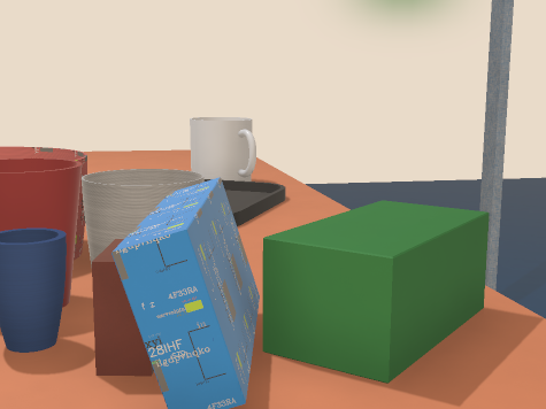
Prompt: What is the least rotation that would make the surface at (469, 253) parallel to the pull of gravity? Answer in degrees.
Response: 0 deg

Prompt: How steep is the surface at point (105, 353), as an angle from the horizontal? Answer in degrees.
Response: 90 deg

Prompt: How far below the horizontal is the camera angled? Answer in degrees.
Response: 10 deg

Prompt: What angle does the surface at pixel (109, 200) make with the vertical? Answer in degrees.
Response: 3 deg

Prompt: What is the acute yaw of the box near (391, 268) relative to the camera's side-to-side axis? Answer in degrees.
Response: 56 deg

